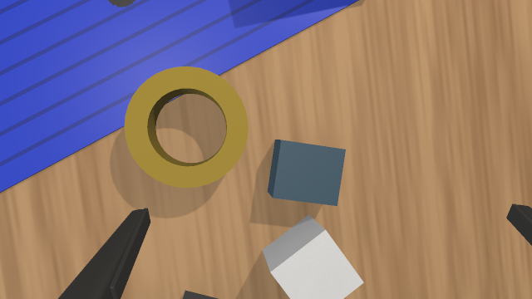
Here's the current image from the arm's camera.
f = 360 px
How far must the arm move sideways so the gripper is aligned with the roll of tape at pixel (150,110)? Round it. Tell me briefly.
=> Close to 6cm left.
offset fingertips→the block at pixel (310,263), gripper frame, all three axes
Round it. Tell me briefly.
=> About 0cm left, 4cm down and 2cm forward.
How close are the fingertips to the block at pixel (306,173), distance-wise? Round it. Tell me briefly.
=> About 5cm from the block at pixel (306,173).
